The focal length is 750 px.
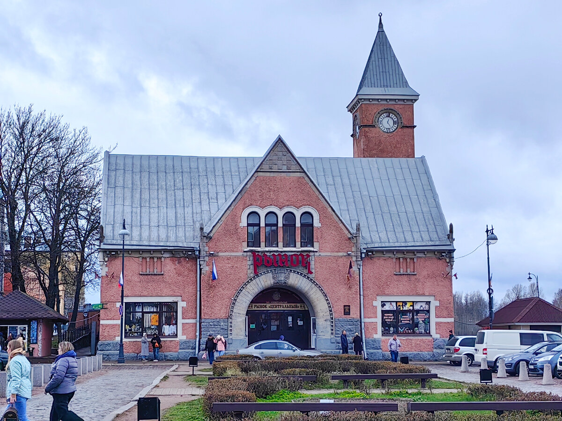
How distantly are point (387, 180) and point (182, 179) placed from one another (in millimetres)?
12523

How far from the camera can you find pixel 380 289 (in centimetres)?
4081

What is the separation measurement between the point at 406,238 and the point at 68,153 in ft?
71.6

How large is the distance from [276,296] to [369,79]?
2123 centimetres

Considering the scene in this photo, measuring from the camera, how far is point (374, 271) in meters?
41.1

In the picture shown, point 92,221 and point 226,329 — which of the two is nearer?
point 226,329

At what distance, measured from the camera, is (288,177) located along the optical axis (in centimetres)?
4041

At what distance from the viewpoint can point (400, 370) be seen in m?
24.5

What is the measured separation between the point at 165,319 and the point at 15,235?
12588mm

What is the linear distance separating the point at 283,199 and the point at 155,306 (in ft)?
28.8

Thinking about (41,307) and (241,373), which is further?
(41,307)

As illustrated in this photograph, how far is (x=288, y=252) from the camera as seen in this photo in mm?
39719

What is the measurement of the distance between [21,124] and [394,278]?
24396 millimetres

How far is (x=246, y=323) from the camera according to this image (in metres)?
39.8

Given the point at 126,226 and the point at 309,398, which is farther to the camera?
the point at 126,226

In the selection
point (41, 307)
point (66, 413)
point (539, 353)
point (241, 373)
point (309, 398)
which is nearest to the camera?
point (66, 413)

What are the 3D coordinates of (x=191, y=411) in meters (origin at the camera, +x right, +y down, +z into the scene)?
(-2.05, 4.59, 17.22)

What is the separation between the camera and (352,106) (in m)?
57.0

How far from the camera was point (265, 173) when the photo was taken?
40.3m

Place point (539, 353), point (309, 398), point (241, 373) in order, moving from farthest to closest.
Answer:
point (539, 353), point (241, 373), point (309, 398)

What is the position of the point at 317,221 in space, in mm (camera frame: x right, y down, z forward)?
(1962, 587, 40281)

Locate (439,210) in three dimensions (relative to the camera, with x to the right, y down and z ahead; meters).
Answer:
(9.37, 0.01, 44.62)

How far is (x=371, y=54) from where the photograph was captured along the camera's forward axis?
56.6 m
